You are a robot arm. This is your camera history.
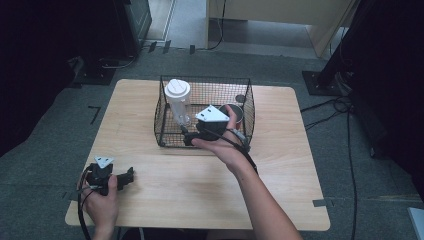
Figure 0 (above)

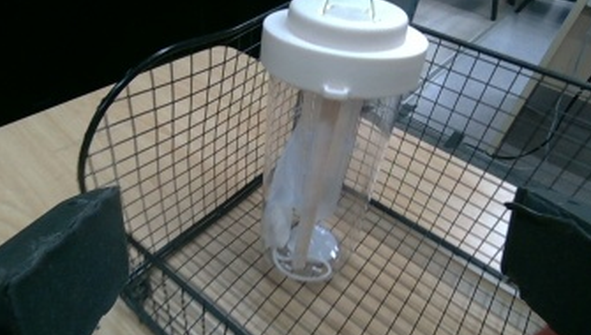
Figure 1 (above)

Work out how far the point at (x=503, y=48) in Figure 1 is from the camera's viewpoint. 96.8 inches
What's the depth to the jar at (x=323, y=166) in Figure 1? 8.2 inches
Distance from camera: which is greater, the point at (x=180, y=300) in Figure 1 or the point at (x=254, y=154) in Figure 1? the point at (x=254, y=154) in Figure 1
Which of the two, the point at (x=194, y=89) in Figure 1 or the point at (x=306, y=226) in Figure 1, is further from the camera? the point at (x=194, y=89) in Figure 1
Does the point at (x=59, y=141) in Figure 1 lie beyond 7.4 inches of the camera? yes
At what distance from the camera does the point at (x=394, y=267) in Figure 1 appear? 12.0 inches
